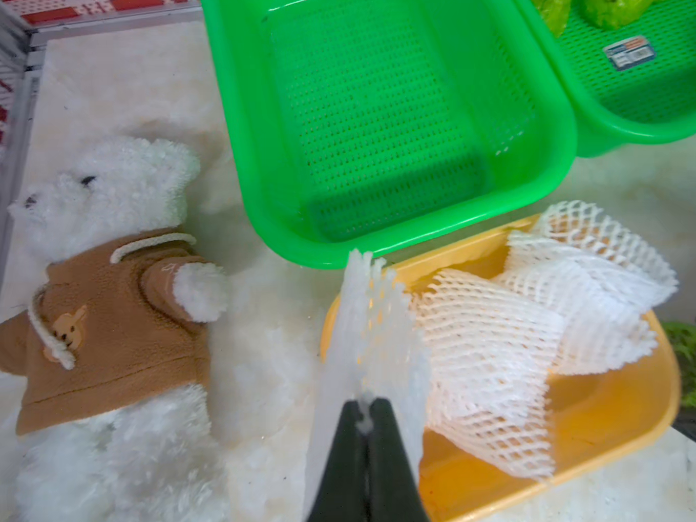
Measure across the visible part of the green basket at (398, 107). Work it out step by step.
Real span: about 26.6 cm
Opposite edges: (223, 106), (531, 38)
Span in the image = sqrt((531 - 223)^2 + (106 - 38)^2) = 315 px
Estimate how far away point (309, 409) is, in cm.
30.1
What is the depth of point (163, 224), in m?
0.290
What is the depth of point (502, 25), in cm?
31.0
